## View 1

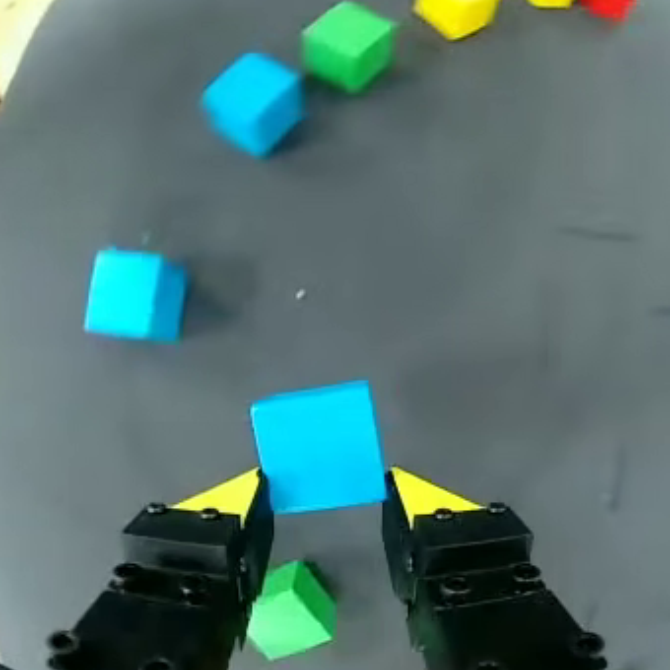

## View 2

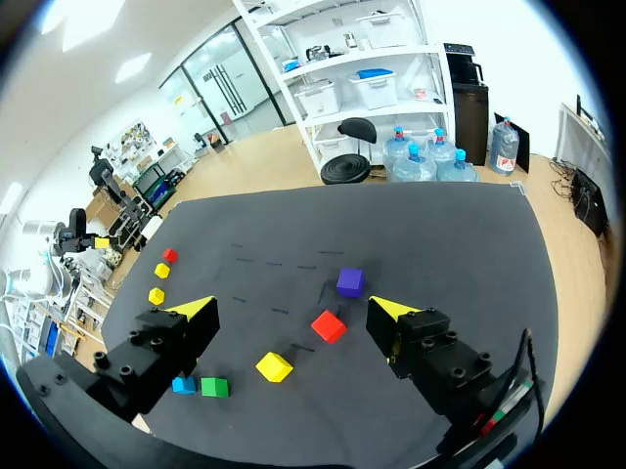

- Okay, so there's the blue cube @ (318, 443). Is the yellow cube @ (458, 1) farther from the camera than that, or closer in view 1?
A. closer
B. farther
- B. farther
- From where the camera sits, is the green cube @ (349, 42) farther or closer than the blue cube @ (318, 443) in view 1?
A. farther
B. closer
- A. farther
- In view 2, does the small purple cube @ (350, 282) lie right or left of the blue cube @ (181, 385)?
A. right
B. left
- A. right
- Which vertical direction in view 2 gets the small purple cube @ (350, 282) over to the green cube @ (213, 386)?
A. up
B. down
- B. down
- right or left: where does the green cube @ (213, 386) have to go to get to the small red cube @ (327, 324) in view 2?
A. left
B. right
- B. right
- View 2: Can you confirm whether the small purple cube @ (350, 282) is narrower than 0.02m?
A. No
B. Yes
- A. No
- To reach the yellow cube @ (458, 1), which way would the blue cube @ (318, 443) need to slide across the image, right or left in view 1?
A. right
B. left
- A. right
